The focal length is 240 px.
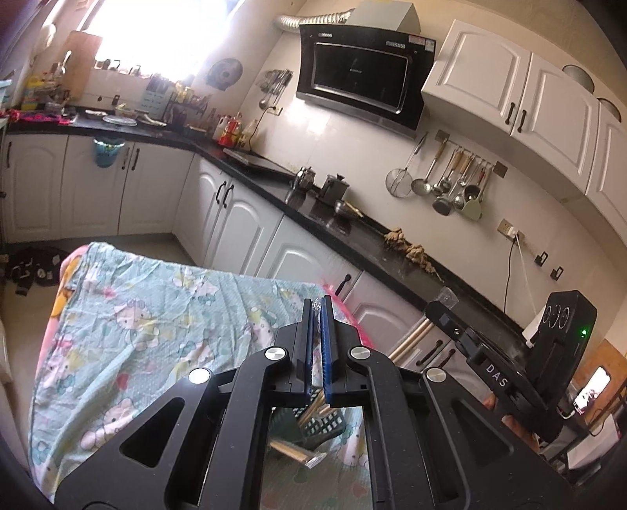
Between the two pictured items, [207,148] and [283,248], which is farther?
[207,148]

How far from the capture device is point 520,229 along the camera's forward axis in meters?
0.90

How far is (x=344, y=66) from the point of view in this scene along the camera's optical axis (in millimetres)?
1112

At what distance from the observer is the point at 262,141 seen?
1.71 m

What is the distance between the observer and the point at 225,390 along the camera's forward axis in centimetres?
6.8

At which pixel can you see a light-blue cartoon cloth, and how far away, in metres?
(157, 334), 0.362 metres

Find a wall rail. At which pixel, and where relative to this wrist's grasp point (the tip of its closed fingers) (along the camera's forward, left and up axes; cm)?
[479,156], offset (85.3, -87.3, 52.6)

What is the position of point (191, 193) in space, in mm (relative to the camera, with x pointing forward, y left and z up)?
(1316, 743, 344)

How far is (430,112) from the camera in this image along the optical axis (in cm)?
101.5

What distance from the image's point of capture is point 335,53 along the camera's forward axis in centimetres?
108.3

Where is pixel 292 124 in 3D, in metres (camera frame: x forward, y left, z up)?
(1.564, 0.145, 0.897)

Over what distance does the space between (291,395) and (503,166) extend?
1.40 meters

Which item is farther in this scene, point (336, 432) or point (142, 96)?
point (142, 96)

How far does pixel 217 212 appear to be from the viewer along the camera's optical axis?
1.19 metres

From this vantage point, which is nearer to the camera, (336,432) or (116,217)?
(336,432)

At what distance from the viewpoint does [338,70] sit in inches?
45.41

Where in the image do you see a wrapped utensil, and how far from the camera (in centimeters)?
[298, 455], 17.1 centimeters

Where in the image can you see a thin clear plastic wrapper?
(316, 303)

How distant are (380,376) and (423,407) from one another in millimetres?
21

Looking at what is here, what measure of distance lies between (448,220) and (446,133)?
0.49 m

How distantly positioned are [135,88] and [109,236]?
1031mm
